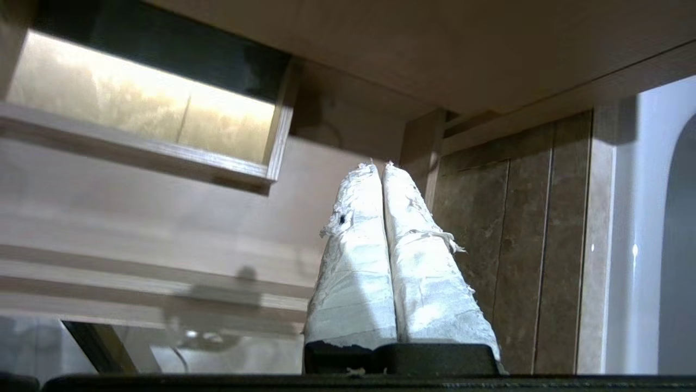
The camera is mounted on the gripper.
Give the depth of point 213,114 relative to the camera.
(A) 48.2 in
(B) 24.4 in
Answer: (B) 24.4 in
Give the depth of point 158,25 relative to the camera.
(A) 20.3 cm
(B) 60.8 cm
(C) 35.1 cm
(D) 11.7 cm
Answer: (B) 60.8 cm
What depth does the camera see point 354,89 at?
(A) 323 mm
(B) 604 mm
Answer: (B) 604 mm
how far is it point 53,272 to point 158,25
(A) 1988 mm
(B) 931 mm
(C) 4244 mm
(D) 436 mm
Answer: (D) 436 mm
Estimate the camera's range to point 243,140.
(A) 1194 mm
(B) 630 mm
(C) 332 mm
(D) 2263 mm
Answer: (B) 630 mm
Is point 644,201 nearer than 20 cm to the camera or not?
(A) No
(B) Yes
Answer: (A) No
